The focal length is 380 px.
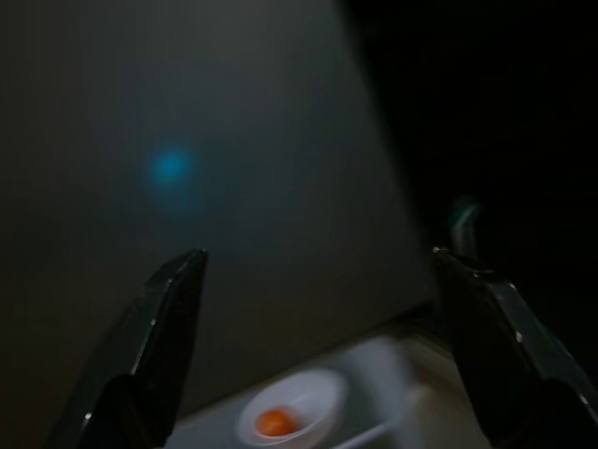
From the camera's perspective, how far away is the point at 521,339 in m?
0.070

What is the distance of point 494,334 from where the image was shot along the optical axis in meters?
0.077

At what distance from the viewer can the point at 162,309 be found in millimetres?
77

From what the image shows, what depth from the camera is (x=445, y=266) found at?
0.100 meters

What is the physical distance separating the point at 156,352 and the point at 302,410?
66.9 centimetres

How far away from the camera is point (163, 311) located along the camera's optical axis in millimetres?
77

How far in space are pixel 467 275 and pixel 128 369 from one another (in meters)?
0.073

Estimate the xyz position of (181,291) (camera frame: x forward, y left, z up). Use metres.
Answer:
(0.086, 0.027, -0.015)

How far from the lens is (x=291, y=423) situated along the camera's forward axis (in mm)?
627

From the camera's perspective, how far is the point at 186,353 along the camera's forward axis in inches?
3.40

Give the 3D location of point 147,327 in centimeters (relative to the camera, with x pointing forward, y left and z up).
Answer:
(7.3, 2.9, -2.0)

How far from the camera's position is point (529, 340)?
2.76 inches

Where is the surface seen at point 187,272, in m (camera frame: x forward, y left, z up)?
(0.092, 0.027, -0.012)

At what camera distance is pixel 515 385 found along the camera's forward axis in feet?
0.231
